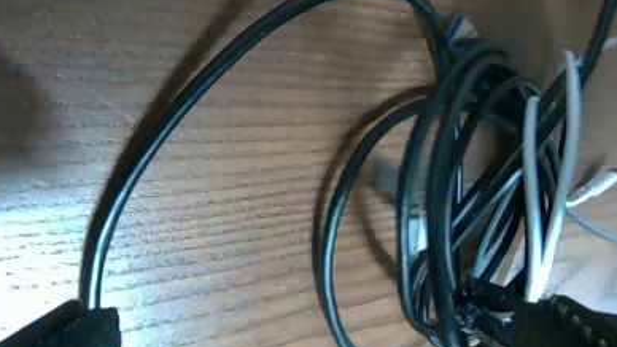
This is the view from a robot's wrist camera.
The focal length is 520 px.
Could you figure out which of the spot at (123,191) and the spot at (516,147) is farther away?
spot at (516,147)

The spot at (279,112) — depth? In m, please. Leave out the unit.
0.151

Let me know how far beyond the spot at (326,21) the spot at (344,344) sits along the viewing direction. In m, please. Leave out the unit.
0.044

